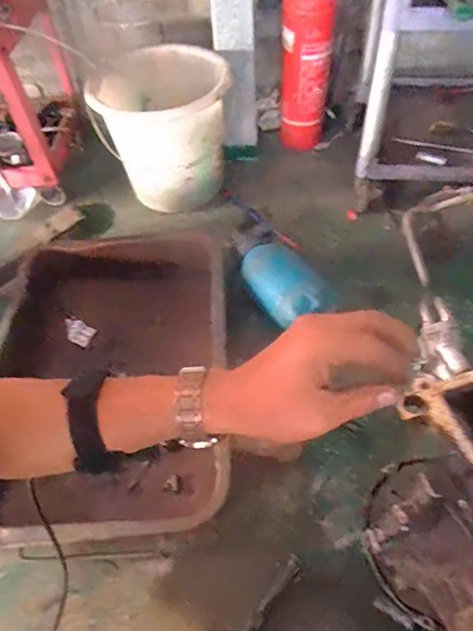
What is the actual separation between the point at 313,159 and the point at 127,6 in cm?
63.2

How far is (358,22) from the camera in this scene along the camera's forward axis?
3.766 ft

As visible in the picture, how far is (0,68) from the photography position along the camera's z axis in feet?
3.105

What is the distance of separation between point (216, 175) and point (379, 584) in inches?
37.28

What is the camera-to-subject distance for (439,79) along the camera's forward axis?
3.977ft

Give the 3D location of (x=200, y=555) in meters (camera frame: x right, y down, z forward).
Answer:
(-0.055, 0.368, 0.697)

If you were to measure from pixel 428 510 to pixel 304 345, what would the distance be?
52.5 cm

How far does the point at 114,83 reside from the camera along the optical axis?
1033mm

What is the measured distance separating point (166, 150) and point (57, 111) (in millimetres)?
350

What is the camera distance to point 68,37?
124.8 cm

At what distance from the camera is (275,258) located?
95.9 centimetres

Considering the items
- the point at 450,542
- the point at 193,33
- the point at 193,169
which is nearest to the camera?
the point at 450,542

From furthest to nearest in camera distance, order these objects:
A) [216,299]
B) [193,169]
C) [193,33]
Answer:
[193,33] > [193,169] > [216,299]

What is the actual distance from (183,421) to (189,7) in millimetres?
1252

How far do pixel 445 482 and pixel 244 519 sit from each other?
1.013 ft

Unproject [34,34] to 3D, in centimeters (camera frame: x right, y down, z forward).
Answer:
(-50.5, -70.4, 113.9)

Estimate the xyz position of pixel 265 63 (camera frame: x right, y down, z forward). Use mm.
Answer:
(81, -701, 1264)

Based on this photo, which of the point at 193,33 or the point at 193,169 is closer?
the point at 193,169

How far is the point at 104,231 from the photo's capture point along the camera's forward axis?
1.141 metres

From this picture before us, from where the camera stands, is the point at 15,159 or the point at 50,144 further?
the point at 50,144

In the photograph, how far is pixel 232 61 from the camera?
105.0 centimetres

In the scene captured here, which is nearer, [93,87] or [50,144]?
[93,87]

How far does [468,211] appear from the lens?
3.316 feet
